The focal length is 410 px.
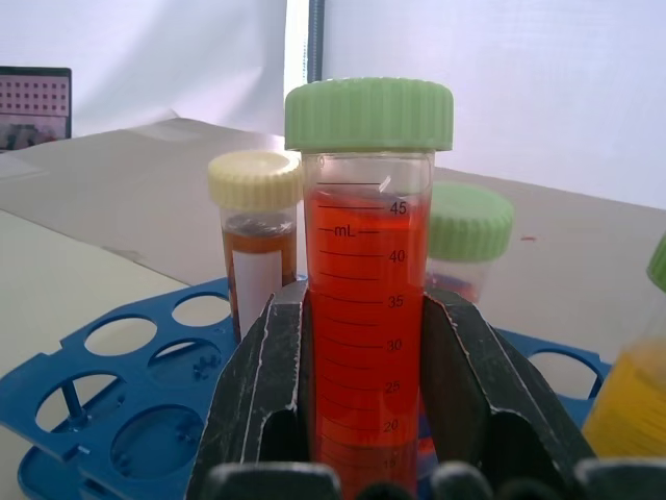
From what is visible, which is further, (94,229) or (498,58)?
(498,58)

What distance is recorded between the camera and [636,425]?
0.119 meters

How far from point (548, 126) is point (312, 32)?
0.493 m

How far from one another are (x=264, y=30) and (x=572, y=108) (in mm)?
620

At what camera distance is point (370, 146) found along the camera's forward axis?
0.072 m

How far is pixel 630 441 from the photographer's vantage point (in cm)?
12.1

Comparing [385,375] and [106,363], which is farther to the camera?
[106,363]

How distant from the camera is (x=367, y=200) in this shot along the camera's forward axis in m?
0.077

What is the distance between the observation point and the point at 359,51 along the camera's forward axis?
830mm

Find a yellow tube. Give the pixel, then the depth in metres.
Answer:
[635, 406], 0.118 metres

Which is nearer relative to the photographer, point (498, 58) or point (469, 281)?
point (469, 281)

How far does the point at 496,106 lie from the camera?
2.431 ft

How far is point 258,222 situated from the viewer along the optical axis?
0.485 ft

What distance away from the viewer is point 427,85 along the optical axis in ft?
0.242

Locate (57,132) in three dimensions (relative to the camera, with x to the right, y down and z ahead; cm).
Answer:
(-55.3, -23.9, 83.4)

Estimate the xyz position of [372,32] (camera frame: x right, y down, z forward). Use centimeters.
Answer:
(8.8, -42.8, 80.9)

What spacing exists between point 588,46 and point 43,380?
0.813 meters

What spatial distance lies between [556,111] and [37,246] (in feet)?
2.515
